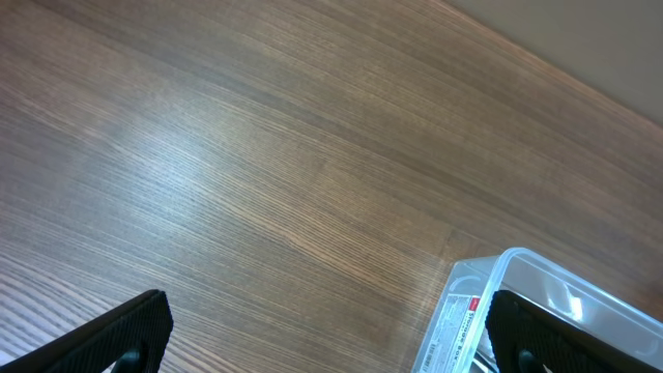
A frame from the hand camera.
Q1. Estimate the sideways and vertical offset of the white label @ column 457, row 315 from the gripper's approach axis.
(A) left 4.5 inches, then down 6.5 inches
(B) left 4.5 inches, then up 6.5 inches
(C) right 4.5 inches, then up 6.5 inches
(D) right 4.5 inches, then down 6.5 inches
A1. (D) right 4.5 inches, then down 6.5 inches

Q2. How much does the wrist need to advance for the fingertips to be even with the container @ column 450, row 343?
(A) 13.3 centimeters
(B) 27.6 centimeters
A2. (A) 13.3 centimeters

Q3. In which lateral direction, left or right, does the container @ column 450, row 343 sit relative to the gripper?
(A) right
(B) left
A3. (A) right

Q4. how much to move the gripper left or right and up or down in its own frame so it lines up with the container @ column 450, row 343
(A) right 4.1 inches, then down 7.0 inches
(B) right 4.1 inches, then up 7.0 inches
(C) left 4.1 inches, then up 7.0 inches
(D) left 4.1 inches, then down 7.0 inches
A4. (A) right 4.1 inches, then down 7.0 inches

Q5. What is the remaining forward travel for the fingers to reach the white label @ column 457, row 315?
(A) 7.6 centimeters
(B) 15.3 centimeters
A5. (B) 15.3 centimeters

